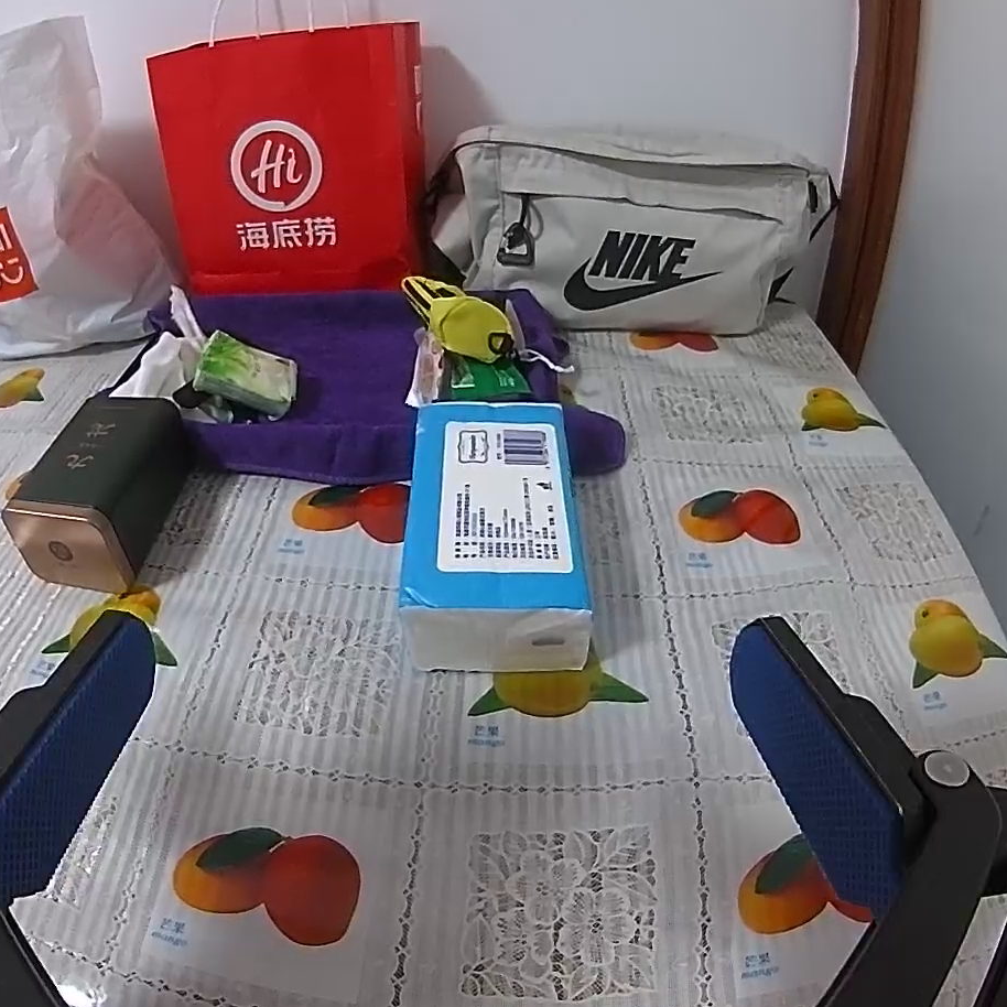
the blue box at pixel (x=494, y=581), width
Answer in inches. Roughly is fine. Approximately 3 inches
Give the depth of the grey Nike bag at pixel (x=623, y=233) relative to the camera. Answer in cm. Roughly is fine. Approximately 56 centimetres
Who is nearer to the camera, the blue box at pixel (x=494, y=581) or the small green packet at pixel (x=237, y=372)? The blue box
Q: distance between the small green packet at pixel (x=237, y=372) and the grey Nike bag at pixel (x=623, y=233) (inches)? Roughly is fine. Approximately 13 inches
